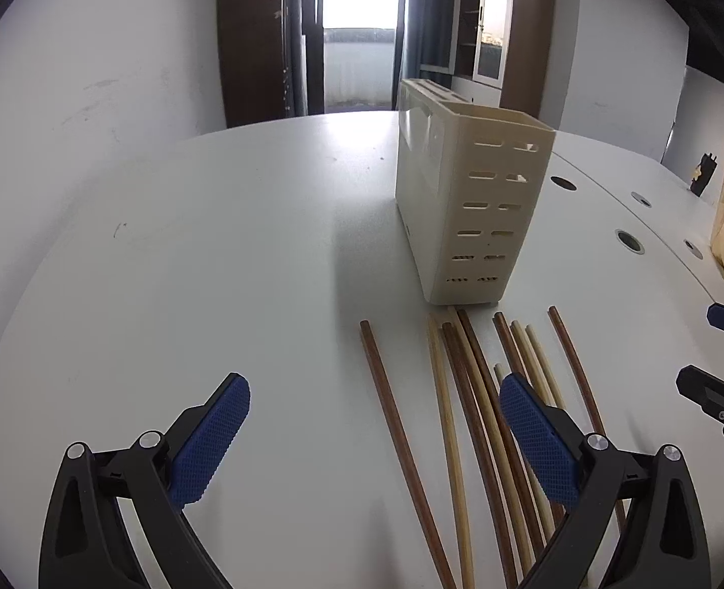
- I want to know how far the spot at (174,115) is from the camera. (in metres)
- About 1.013 metres.
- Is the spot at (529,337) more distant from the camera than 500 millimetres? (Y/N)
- N.
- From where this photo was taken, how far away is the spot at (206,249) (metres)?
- About 0.326 metres.
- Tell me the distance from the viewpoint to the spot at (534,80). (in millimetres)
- About 1644 millimetres.
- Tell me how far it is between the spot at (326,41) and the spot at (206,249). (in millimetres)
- About 3165 millimetres.
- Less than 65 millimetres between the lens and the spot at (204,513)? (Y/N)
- N.
